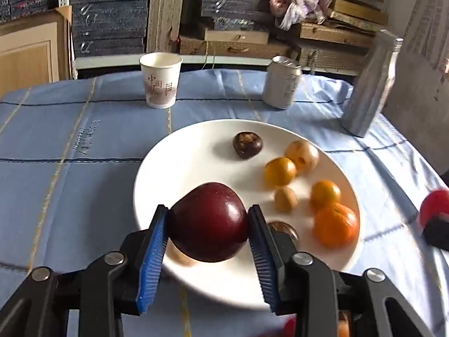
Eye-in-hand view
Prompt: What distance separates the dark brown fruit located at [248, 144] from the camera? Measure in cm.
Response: 32.5 cm.

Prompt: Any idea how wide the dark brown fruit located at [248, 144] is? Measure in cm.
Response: 3.9 cm.

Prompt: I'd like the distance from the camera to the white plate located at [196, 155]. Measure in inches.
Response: 12.7 in.

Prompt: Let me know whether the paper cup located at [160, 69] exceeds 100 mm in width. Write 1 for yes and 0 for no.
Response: 0

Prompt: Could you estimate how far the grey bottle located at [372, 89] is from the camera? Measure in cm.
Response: 37.3 cm.

